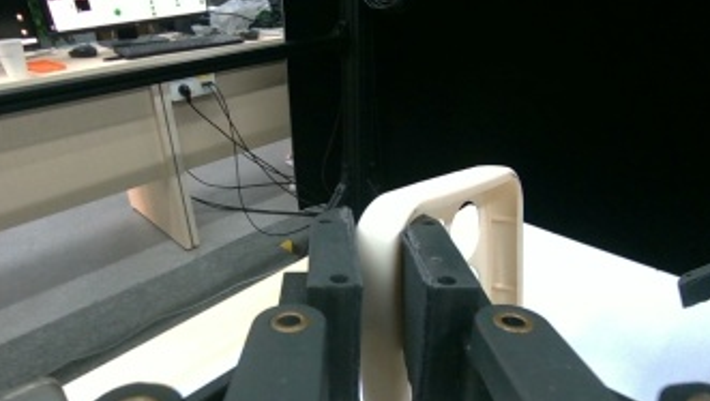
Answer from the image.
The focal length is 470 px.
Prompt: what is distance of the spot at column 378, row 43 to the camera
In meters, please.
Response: Its depth is about 1.453 meters.

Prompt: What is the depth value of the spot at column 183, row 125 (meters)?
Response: Roughly 1.659 meters.

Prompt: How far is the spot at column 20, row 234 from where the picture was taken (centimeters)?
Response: The camera is 201.1 centimeters from the spot at column 20, row 234.

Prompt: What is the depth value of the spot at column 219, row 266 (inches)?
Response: Around 69.1 inches.

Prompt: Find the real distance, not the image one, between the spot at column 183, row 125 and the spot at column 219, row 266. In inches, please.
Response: Best guess: 21.4 inches.

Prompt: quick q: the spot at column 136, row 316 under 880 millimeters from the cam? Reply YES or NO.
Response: NO.

